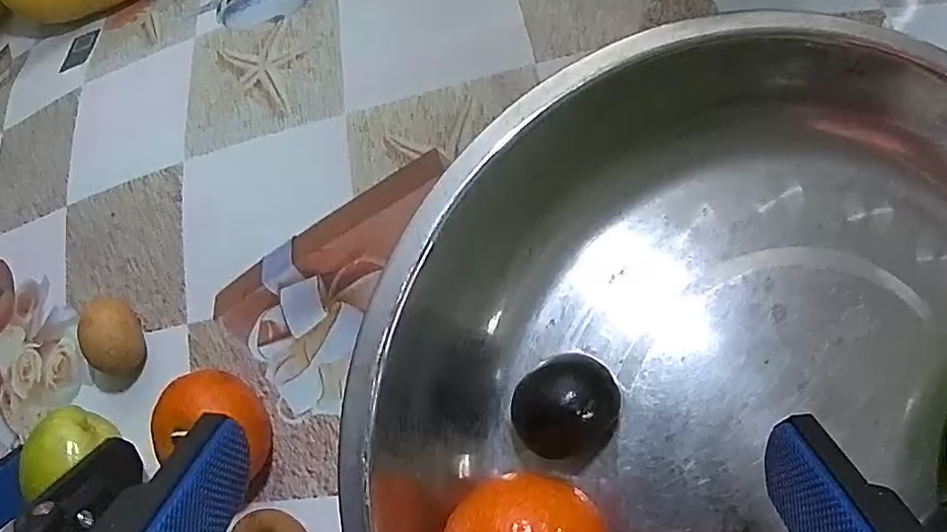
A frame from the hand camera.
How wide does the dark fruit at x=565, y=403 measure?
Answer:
2.7 centimeters
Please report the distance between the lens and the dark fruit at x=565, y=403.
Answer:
14.3 centimeters
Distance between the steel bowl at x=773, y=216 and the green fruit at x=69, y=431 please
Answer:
22.6 centimeters
